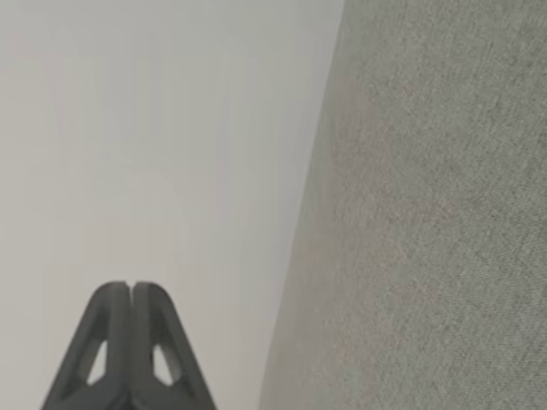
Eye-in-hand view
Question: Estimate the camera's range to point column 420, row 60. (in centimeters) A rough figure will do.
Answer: 26 centimeters

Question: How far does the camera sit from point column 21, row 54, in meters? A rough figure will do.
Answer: 0.48 meters

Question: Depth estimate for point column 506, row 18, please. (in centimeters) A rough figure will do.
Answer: 21 centimeters

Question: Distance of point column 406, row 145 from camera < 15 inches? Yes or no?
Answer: yes

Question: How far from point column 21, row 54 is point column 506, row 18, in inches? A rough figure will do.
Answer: 15 inches

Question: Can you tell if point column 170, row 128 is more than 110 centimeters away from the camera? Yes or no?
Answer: no

